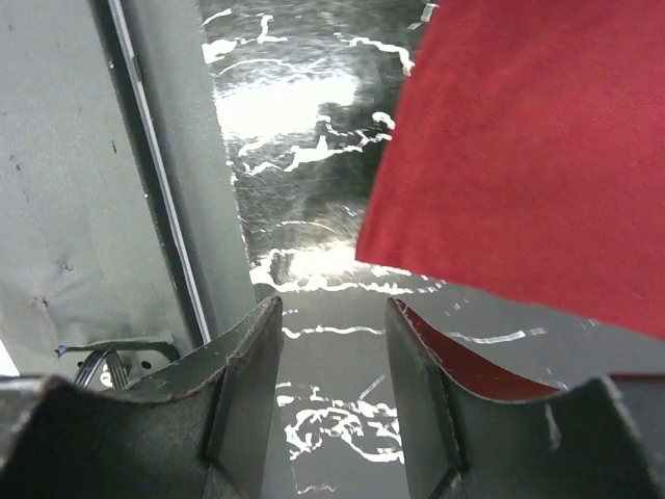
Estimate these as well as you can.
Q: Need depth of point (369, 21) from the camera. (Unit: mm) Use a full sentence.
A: Along the camera's viewing axis, point (369, 21) is 158 millimeters out.
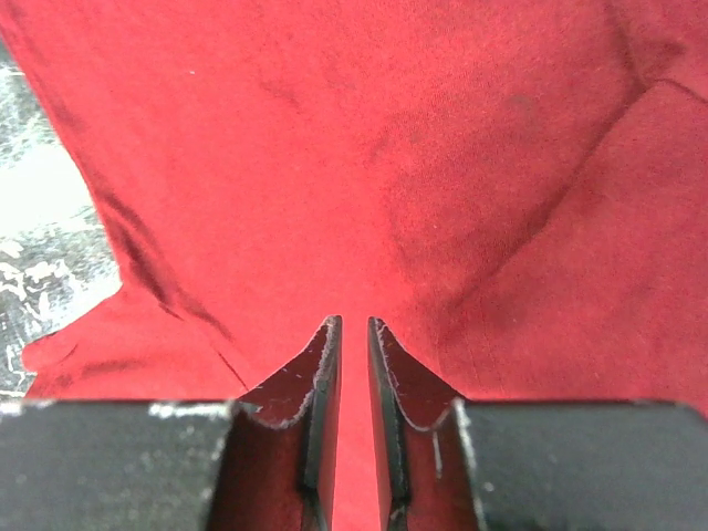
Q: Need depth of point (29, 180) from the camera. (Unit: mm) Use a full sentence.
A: Along the camera's viewing axis, point (29, 180) is 208 millimeters out.
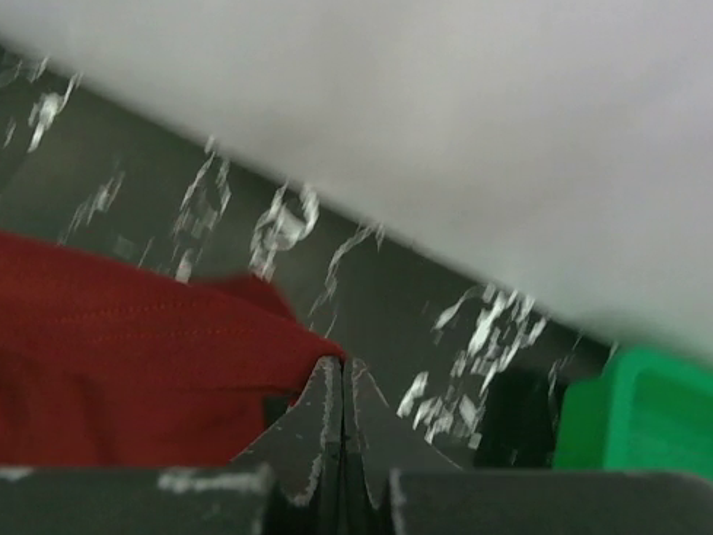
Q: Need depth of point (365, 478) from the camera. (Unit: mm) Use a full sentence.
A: Along the camera's viewing axis, point (365, 478) is 73 millimeters out.
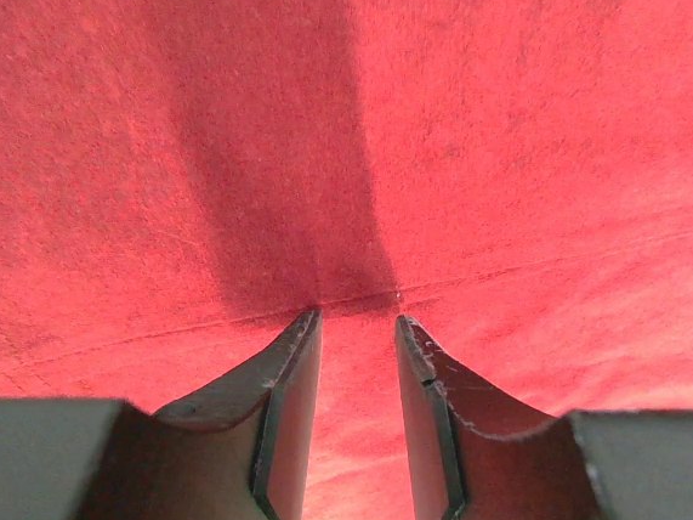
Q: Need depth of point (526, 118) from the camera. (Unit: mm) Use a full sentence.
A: Along the camera's viewing axis, point (526, 118) is 121 millimeters out.
